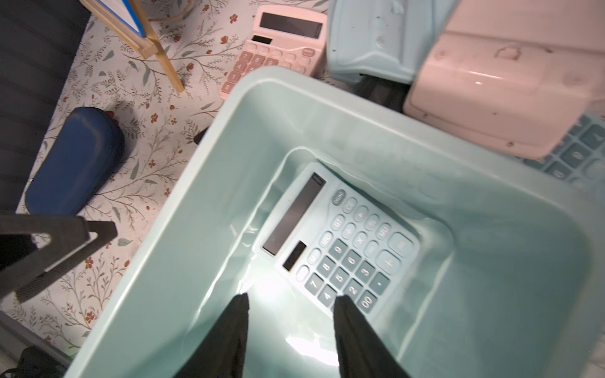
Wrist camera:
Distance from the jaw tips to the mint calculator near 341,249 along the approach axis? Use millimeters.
113 millimeters
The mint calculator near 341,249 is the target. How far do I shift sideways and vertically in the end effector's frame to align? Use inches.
right 2.0 inches, down 2.8 inches
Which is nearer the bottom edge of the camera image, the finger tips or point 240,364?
point 240,364
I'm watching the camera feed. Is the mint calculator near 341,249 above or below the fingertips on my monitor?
above
